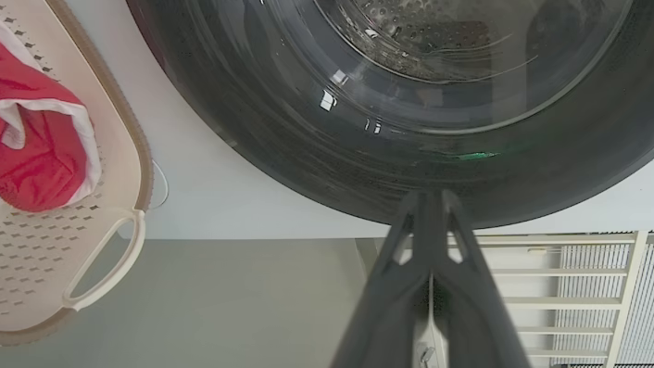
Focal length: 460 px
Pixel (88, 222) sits 48 cm from the camera.
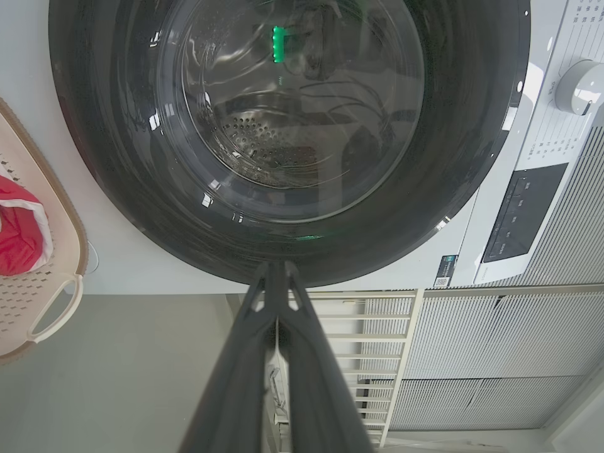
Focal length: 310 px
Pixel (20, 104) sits 32 cm from the camera.
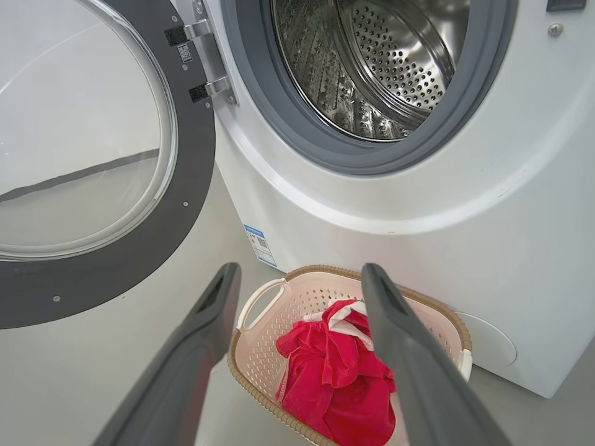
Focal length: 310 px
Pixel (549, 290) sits 29 cm from the camera.
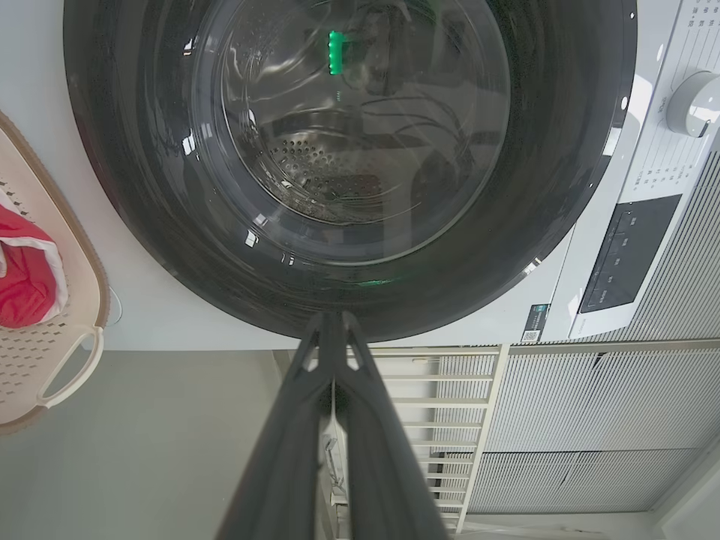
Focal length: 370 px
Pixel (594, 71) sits 28 cm from the camera.
